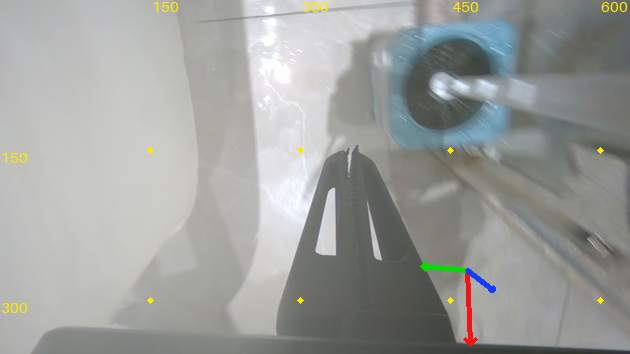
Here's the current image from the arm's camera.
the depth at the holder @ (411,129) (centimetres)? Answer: 27.9
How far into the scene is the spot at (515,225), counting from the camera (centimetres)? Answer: 49.0
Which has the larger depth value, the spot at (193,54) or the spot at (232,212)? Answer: spot at (232,212)
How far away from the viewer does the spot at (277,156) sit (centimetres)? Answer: 46.1
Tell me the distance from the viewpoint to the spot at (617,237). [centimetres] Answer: 45.8
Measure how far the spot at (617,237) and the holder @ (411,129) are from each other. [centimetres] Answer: 42.5
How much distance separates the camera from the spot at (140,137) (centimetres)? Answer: 33.0
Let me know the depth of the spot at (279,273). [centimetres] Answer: 53.3
